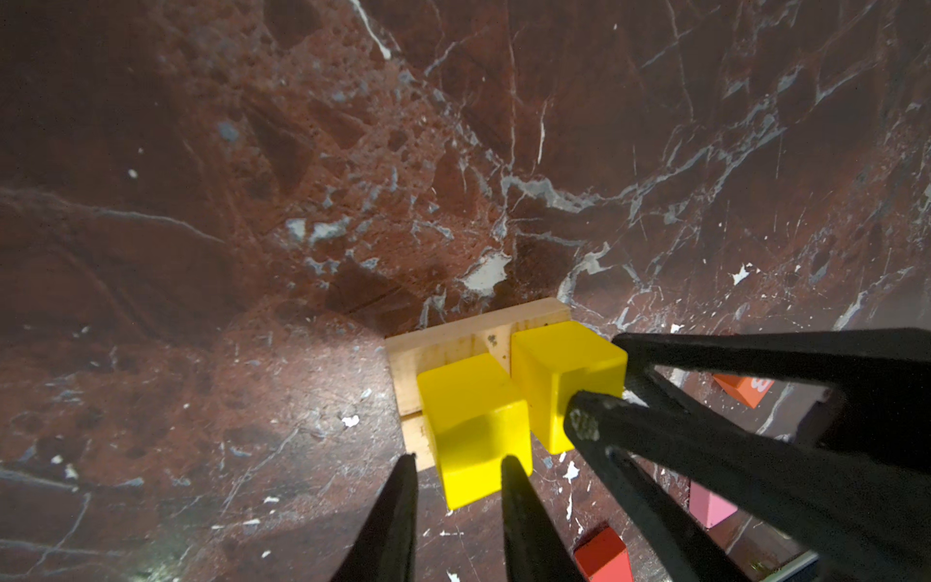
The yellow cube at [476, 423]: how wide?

31 mm.

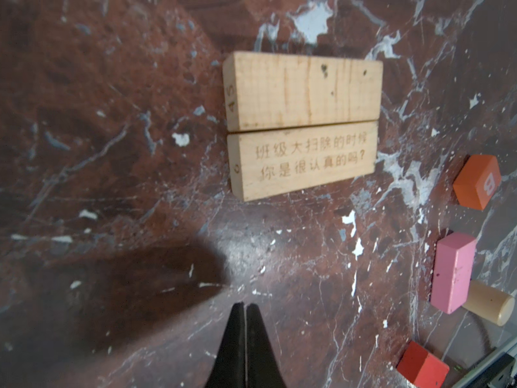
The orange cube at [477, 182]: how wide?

31 mm.

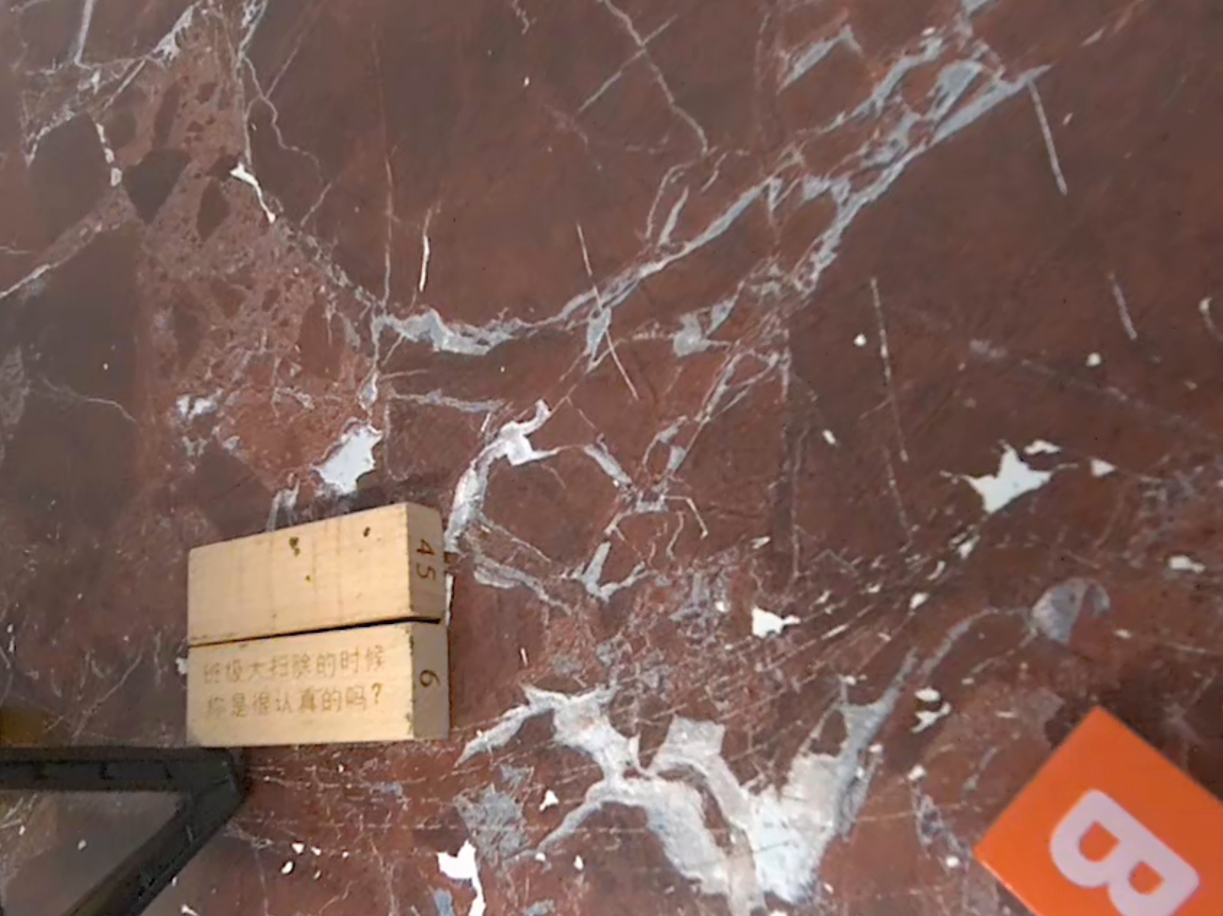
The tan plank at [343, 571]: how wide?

24 mm.

